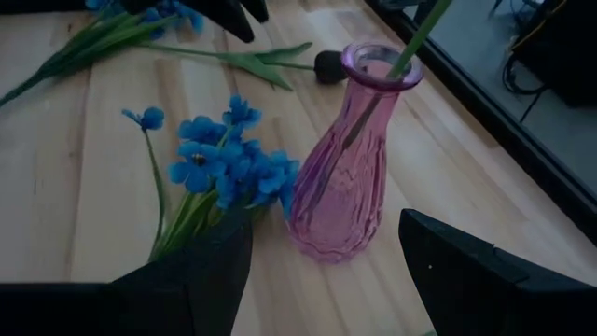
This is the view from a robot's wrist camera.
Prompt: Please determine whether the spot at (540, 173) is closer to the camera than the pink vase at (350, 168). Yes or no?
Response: No.

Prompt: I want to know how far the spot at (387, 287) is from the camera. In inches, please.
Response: 8.4 in.

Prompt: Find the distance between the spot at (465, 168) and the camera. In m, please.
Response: 0.286 m.

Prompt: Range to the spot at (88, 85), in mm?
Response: 310 mm.

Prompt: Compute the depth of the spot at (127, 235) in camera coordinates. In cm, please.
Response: 21.9 cm.

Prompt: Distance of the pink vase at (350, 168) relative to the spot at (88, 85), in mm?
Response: 300 mm.

